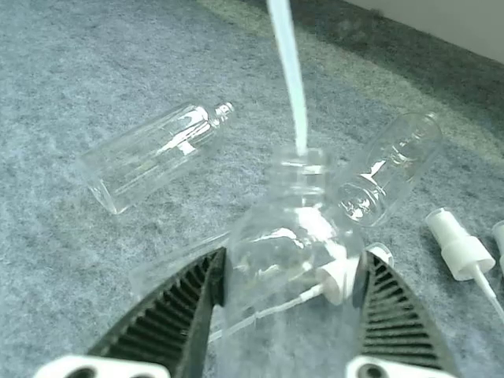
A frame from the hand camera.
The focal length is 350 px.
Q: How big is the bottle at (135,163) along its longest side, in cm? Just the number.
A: 11.7
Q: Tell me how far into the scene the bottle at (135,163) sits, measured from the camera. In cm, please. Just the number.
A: 25.3
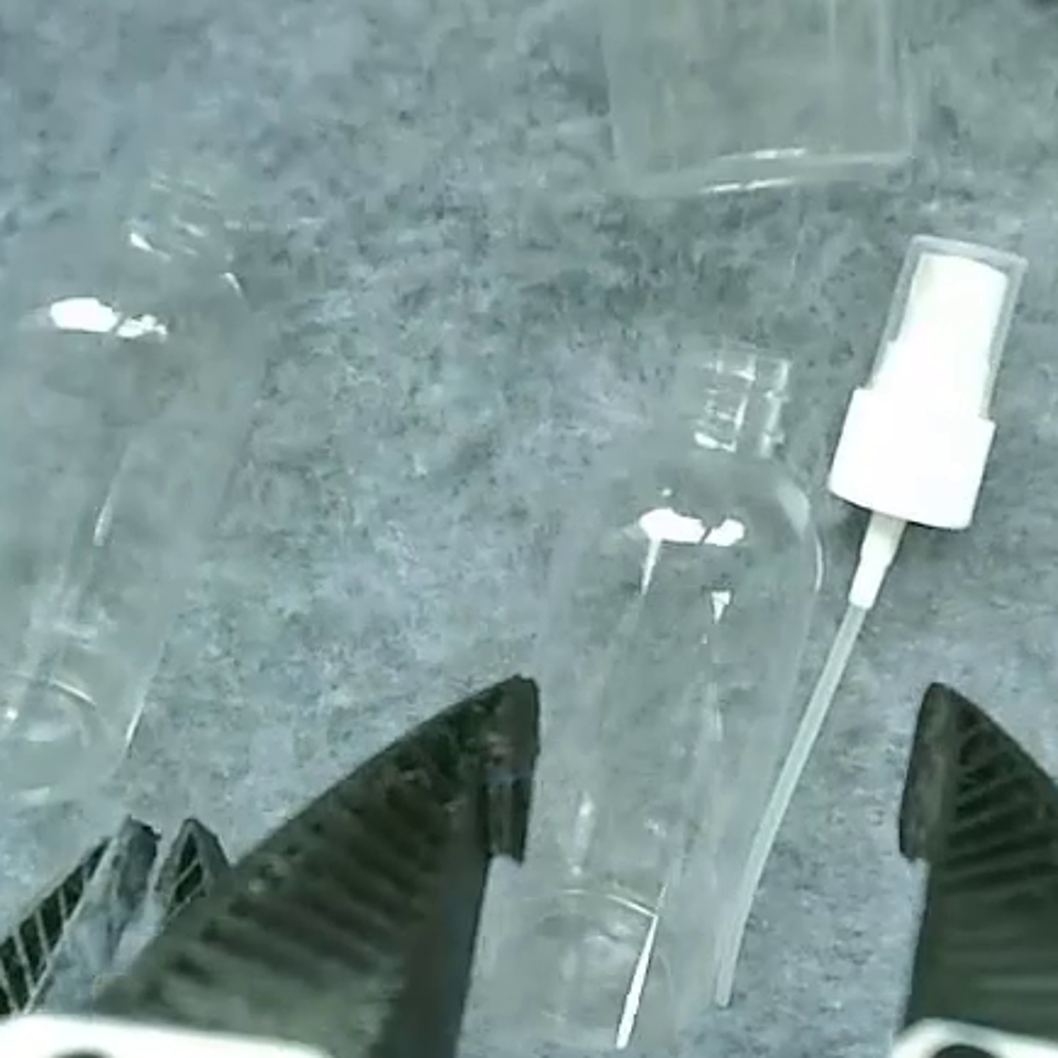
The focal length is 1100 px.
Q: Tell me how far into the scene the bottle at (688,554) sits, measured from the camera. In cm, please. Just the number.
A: 19.1
